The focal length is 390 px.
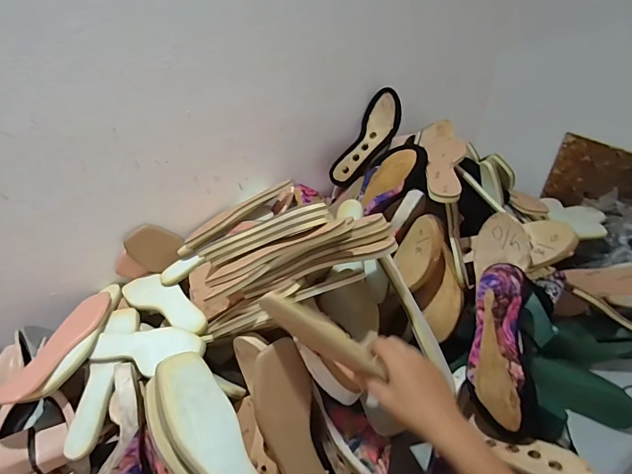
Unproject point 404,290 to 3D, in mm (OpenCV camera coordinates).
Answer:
(133, 81, 603)

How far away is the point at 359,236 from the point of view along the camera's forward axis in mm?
547

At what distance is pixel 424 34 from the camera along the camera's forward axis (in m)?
0.863

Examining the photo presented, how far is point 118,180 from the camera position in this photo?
65.2 centimetres

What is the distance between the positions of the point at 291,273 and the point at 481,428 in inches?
15.19

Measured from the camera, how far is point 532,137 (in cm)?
108.7

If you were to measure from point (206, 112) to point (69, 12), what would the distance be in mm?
248

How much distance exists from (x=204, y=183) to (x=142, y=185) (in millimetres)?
119

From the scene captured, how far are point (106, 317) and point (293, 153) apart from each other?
49.8cm

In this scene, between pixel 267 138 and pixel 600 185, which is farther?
pixel 600 185

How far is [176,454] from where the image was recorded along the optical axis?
376 mm

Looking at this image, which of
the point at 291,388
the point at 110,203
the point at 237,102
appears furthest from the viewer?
the point at 237,102

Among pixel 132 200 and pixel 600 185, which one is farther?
pixel 600 185

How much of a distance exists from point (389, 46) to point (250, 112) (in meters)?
0.369

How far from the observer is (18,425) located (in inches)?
23.96

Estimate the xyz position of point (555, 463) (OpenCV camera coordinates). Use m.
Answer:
(0.314, 0.296, 0.536)

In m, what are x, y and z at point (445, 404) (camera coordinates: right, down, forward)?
(0.128, 0.166, 0.399)

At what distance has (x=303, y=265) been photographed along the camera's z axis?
21.88 inches

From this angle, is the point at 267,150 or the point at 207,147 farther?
the point at 267,150

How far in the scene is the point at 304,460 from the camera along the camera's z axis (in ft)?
1.668

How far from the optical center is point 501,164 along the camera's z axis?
2.814 ft

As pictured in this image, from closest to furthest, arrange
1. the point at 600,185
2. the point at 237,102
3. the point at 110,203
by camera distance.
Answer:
1. the point at 110,203
2. the point at 237,102
3. the point at 600,185

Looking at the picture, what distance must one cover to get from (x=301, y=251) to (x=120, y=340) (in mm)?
351
